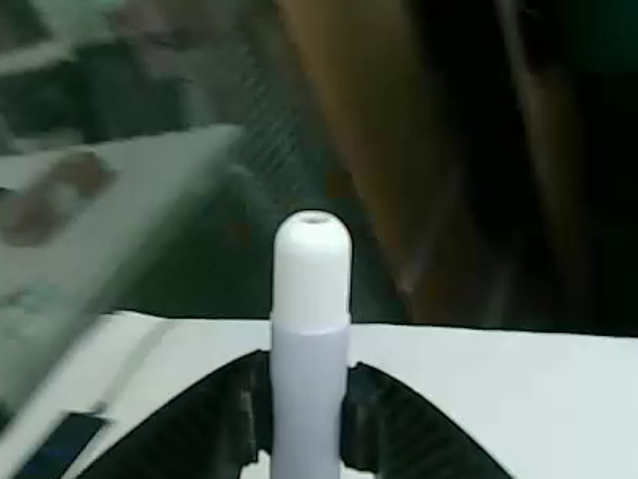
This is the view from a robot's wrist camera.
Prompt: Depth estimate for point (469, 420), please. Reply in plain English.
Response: Around 20.4 inches.

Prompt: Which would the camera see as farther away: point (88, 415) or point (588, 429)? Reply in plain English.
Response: Farther: point (88, 415)

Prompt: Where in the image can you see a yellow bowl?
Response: I can't tell, because I don't see any yellow bowl.

